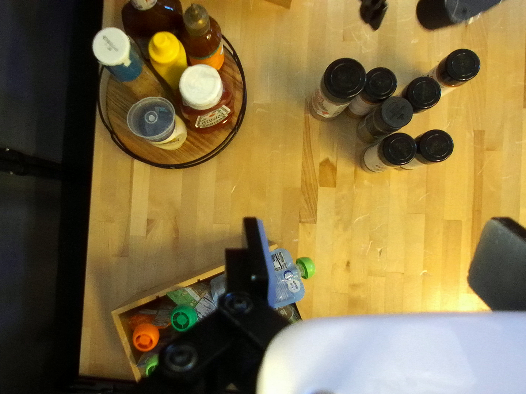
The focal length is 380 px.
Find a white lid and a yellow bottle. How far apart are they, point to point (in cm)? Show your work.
White lid: pixel (201, 81), depth ≈ 46.8 cm
Yellow bottle: pixel (167, 52), depth ≈ 48.2 cm
Difference across the image ≈ 6.0 cm
Depth difference = 48.2 - 46.8 = 1.4 cm
Straight-line distance = √(difference across the image² + depth difference²) = √(6.0² + 1.4²) = 6.2 cm
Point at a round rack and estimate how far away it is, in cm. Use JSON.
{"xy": [203, 145], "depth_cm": 62.4}
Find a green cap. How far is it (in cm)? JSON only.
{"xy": [184, 315], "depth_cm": 47.8}
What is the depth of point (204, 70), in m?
0.465
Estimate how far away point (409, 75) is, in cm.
62.1
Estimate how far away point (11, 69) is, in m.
0.694
